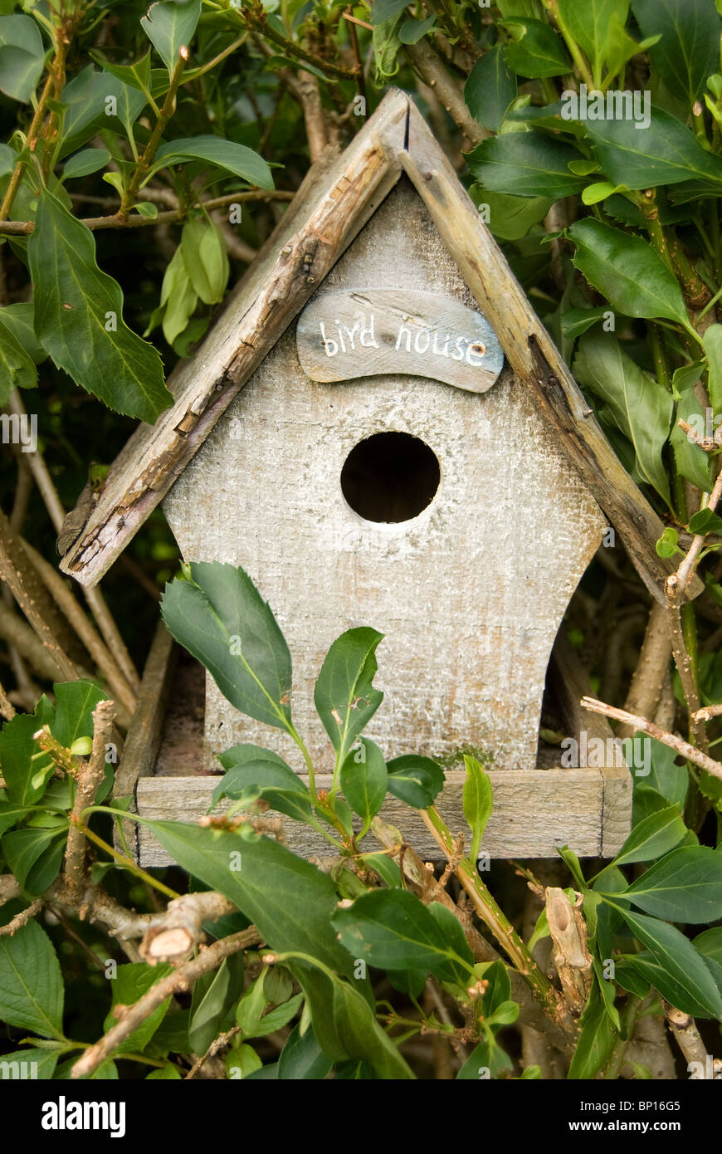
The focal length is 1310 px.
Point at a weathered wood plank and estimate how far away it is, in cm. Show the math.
Location: (529, 348)
Edge pixels: (397, 123), (688, 594)
Span in pixels = √((688 - 397)² + (594 - 123)²) = 554 px
Real span ≈ 17.2 cm
Depth = focal length · real span / span in pixels = 1310 · 17.2 / 554 = 40.7 cm
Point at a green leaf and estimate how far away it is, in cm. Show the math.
Location: (88, 316)
Edge pixels: (39, 198), (145, 420)
Span in pixels = √((145 - 39)² + (420 - 198)²) = 246 px
Real span ≈ 7.6 cm
Depth = focal length · real span / span in pixels = 1310 · 7.6 / 246 = 40.5 cm
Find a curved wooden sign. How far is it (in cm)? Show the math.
Location: (396, 337)
Edge pixels: (296, 328), (502, 351)
Span in pixels = √((502 - 296)² + (351 - 328)²) = 207 px
Real span ≈ 6.6 cm
Depth = focal length · real span / span in pixels = 1310 · 6.6 / 207 = 41.8 cm
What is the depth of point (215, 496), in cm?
43.6
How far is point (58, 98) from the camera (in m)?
0.402
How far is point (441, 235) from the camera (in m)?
0.411
